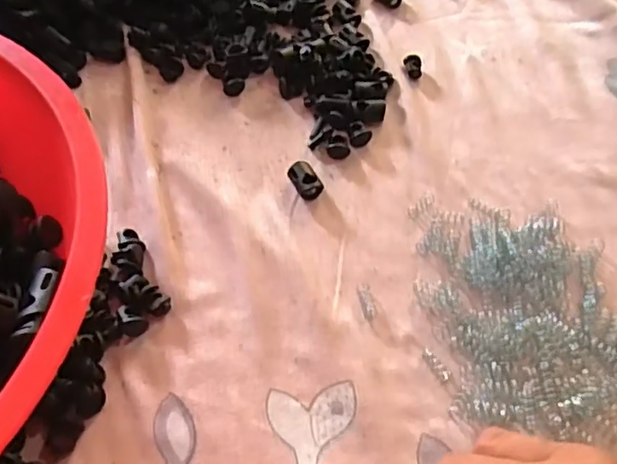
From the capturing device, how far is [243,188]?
1.047 feet

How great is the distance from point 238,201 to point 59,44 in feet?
0.500

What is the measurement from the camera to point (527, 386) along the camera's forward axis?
259mm

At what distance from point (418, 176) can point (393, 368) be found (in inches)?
4.54

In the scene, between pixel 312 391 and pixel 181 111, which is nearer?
pixel 312 391

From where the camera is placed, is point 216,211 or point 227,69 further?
point 227,69

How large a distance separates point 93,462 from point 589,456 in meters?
0.180

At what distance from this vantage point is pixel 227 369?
262mm

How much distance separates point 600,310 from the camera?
0.924 ft

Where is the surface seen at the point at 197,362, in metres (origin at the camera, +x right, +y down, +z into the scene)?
(-0.049, 0.057, 0.263)

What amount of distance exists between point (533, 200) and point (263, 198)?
145 millimetres

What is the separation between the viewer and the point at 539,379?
26.0 cm

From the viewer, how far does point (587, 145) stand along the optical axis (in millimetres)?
348

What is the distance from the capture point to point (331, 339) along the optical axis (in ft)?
0.881

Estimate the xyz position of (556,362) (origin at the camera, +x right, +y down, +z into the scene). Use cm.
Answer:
(11.0, 5.8, 26.4)

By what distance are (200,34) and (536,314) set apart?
263 millimetres

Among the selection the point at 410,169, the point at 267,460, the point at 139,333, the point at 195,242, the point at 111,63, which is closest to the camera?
the point at 267,460

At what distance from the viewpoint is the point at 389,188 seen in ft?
1.065

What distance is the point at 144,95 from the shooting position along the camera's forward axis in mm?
350

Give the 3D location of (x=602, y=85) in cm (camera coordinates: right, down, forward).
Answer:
(18.6, -9.2, 37.9)

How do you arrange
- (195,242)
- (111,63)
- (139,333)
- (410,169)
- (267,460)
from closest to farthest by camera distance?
(267,460), (139,333), (195,242), (410,169), (111,63)

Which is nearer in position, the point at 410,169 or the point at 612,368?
the point at 612,368

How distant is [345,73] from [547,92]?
0.128 meters
